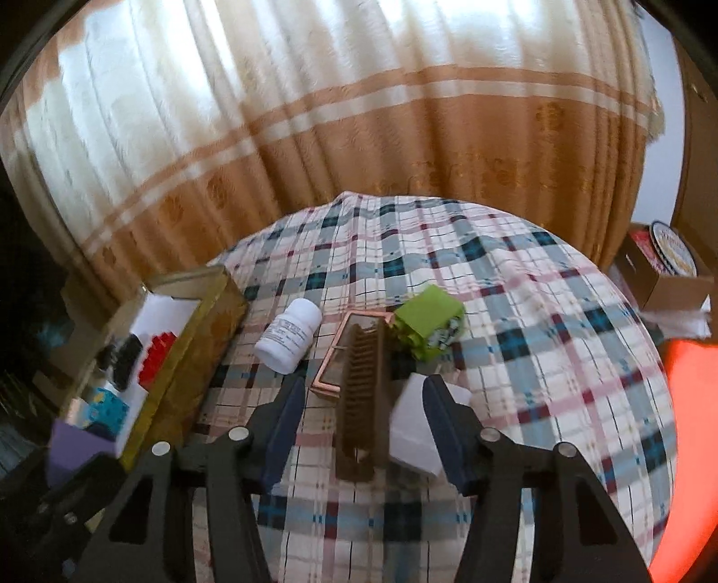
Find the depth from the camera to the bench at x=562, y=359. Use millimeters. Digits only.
146
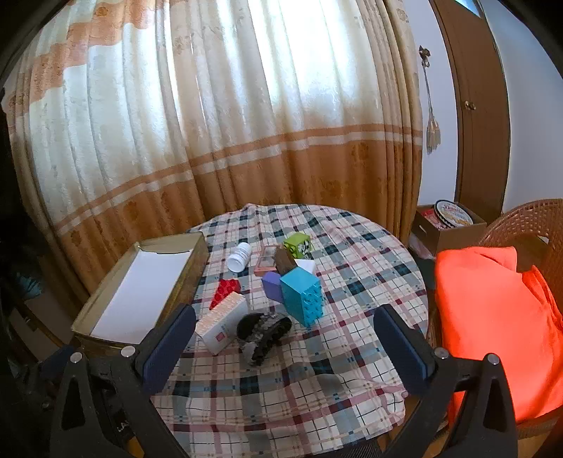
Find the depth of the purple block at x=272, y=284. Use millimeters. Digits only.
288
